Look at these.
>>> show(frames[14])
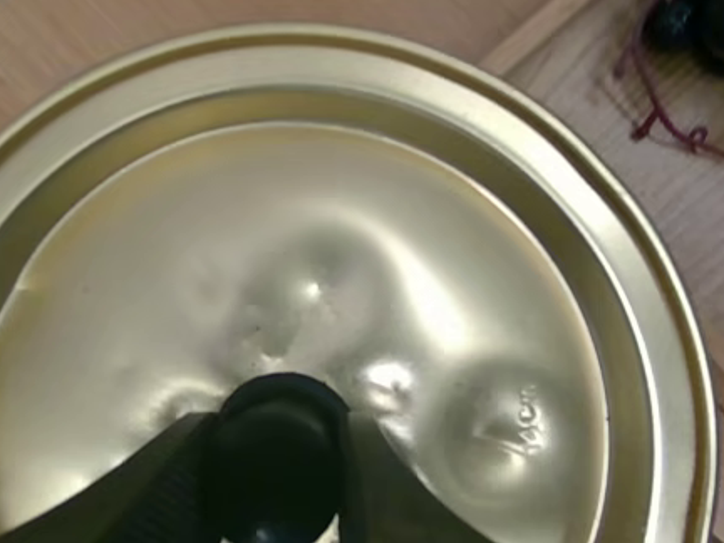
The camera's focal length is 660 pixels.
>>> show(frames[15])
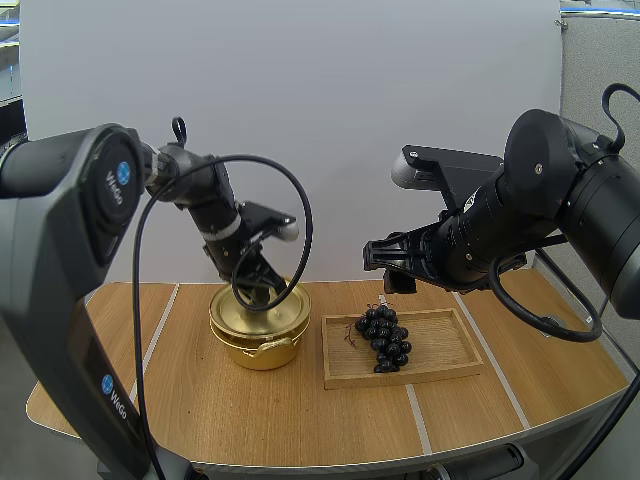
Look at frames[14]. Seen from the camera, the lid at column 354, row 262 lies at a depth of 5.8 in.
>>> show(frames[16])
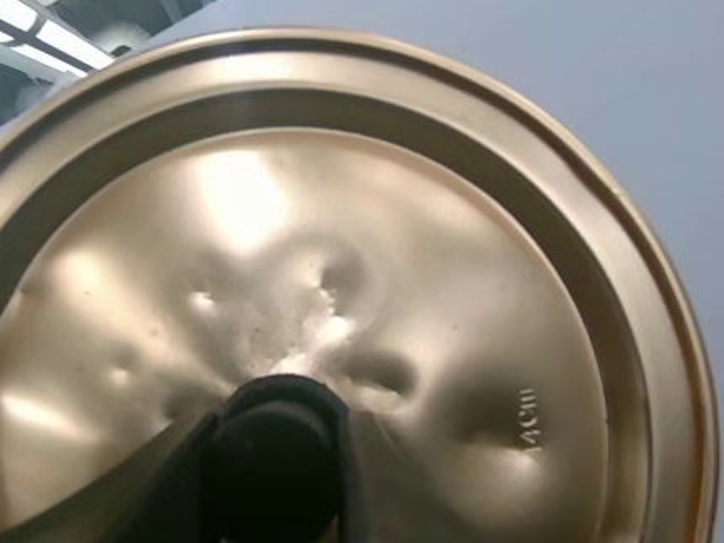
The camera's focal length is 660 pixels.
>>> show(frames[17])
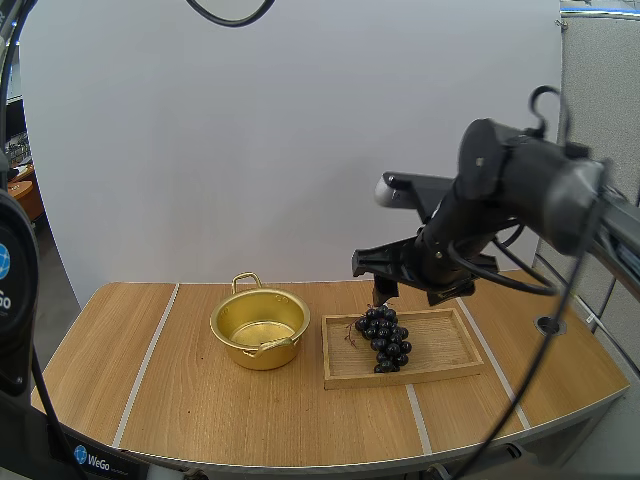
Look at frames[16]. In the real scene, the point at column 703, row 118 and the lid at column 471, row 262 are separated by 9.9 in, point to point.
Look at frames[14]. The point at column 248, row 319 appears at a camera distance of 5.7 in.
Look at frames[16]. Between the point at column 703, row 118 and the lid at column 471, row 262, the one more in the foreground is the lid at column 471, row 262.
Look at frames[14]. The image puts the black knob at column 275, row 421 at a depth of 4.6 in.
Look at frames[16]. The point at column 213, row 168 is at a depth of 5.6 in.
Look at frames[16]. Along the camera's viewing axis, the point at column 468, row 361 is 5.6 in out.
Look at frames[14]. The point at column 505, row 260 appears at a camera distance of 5.8 in.
